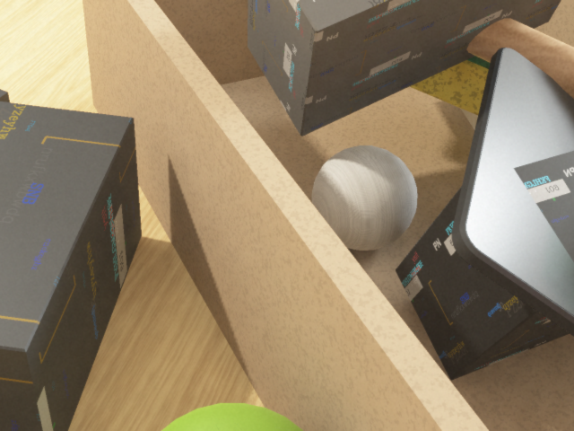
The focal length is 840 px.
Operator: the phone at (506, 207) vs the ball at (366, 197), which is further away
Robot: the ball
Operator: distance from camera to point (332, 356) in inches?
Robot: 11.7 inches
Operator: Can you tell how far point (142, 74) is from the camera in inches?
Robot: 17.0 inches
